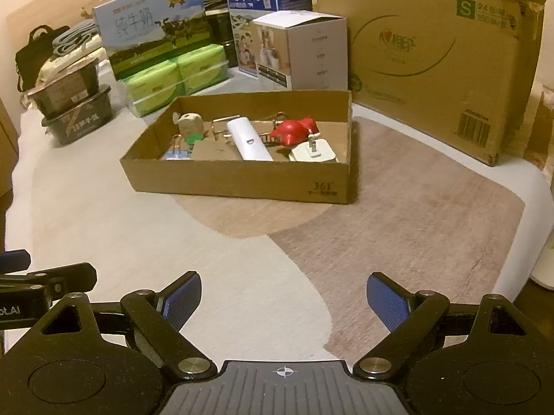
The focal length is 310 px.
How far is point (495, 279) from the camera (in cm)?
28.4
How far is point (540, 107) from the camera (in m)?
0.55
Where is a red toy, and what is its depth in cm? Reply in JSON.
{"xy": [291, 131], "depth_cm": 44.7}
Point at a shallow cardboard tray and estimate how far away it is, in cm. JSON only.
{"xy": [240, 181], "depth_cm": 39.9}
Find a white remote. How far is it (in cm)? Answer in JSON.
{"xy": [249, 140], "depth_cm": 46.5}
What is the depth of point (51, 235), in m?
0.41
